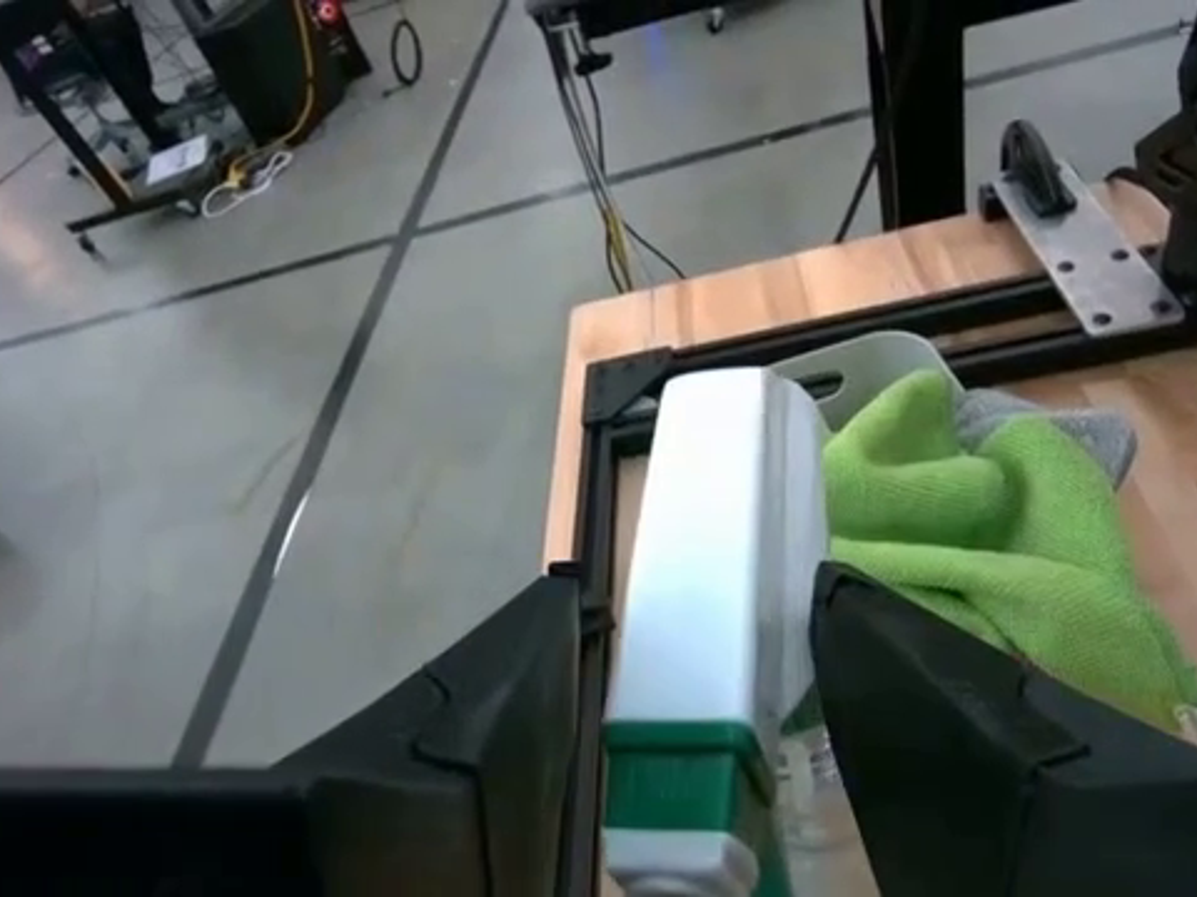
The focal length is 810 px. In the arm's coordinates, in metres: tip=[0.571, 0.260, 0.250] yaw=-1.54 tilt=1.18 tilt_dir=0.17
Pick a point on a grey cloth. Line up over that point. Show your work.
Grey cloth: pixel (1100, 427)
Going straight down, the gripper lands at: (703, 596)
Error right in the image ≈ 0.126 m
Error up in the image ≈ 0.168 m
Image right, in the arm's axes = (cos(yaw), sin(yaw)) = (cos(-1.54), sin(-1.54)) = (0.031, -1.000)
Image up, in the arm's axes = (-sin(yaw), cos(yaw)) = (1.000, 0.031)
Move = error right * image right + error up * image up = 0.126 * (0.031, -1.000) + 0.168 * (1.000, 0.031) = (0.172, -0.121) m
Target = tip + move = (0.571, 0.260) + (0.172, -0.121) = (0.743, 0.139) m
Distance to move = sqrt(0.172^2 + (-0.121)^2) = 0.210 m
Lined up before moving (within 0.02 m)? 0.210 >= 0.02, so no
